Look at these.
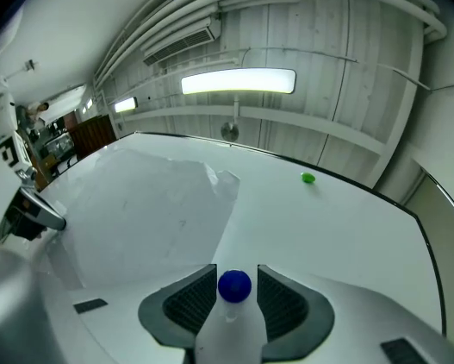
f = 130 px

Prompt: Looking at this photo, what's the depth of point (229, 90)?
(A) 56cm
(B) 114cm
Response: B

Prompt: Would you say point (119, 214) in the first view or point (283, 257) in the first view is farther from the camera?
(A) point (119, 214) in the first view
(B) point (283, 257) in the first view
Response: A

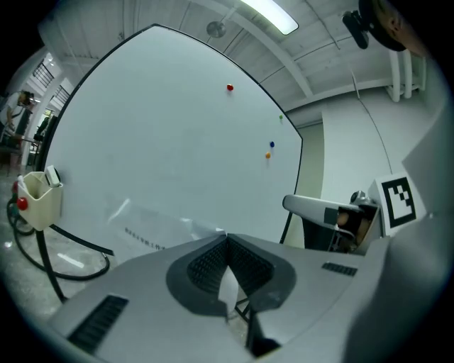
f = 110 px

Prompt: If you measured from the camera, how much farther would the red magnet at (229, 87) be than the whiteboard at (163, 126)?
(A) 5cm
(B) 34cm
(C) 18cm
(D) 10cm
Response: D

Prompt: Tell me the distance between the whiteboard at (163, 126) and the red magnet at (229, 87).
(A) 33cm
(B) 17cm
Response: A

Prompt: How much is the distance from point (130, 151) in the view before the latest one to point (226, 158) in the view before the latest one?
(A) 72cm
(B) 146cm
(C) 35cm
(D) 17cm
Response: C

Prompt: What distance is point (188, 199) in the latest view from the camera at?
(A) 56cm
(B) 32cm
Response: B

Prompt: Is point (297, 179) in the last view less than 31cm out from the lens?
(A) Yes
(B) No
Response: B

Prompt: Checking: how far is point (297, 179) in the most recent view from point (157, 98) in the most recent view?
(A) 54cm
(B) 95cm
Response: B

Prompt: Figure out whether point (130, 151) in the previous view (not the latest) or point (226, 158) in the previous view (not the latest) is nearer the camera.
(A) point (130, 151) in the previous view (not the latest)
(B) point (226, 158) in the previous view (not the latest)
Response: B

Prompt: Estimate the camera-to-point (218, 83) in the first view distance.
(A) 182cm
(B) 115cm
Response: B

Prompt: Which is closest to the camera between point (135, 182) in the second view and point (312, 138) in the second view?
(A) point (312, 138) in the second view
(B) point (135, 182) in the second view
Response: B

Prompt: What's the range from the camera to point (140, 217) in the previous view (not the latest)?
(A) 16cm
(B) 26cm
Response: A

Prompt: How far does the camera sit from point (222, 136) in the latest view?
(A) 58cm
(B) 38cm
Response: B

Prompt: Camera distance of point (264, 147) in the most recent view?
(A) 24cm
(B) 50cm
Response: B

